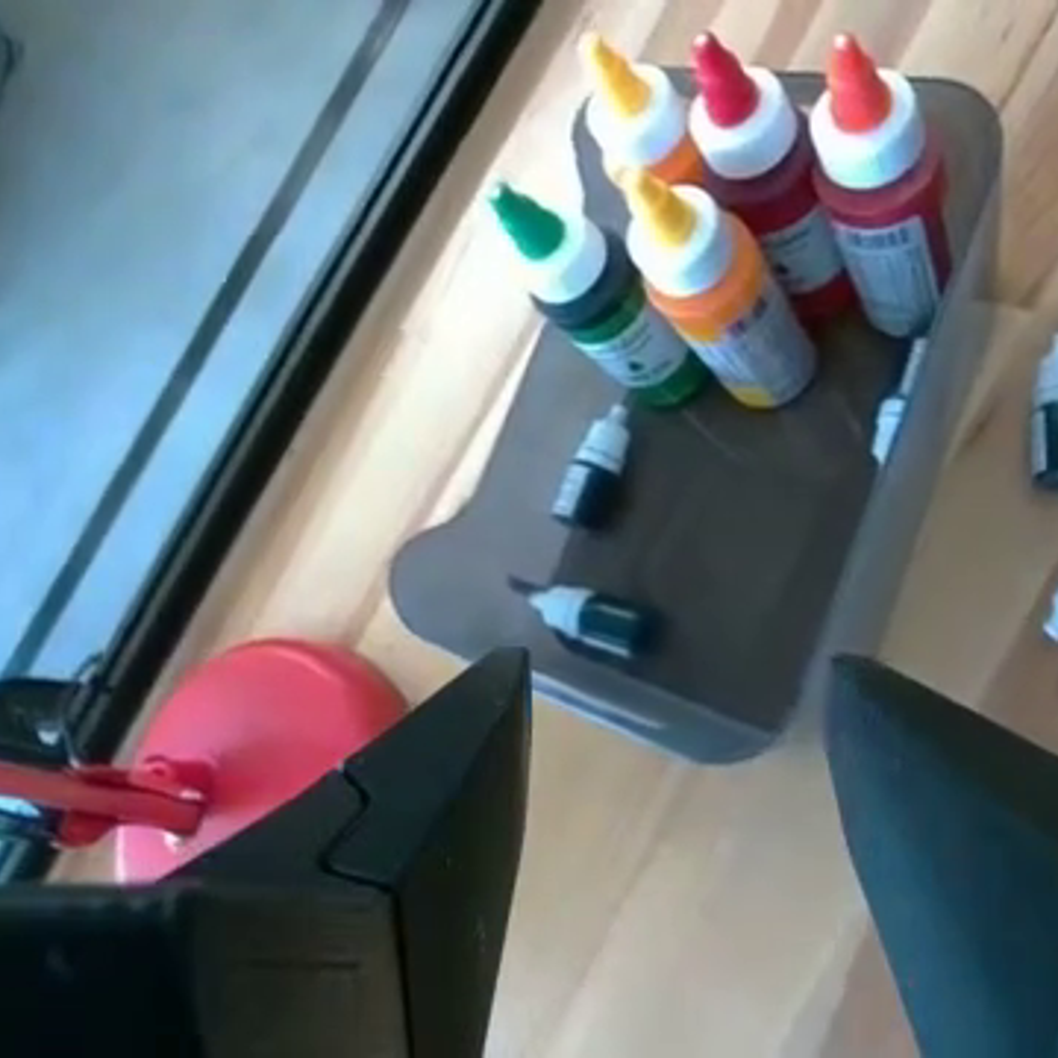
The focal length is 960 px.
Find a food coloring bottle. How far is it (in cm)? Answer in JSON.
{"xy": [580, 268], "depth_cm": 28.0}
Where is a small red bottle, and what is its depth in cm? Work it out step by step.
Position in the image: (880, 177)
Edges: (823, 205), (941, 161)
Apparent span = sqrt((941 - 823)**2 + (205 - 161)**2) = 126 px
Actual span ~ 3.2 cm
Distance = focal length * actual span / apparent span = 960 * 3.2 / 126 = 24.4 cm
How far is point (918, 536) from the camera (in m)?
0.31
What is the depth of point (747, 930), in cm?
30.1
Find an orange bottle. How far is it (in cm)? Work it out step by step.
Position in the image: (715, 295)
Edges: (667, 320), (756, 243)
Apparent span = sqrt((756 - 667)**2 + (320 - 243)**2) = 118 px
Actual span ~ 3.3 cm
Distance = focal length * actual span / apparent span = 960 * 3.3 / 118 = 26.8 cm
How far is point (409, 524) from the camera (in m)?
0.41
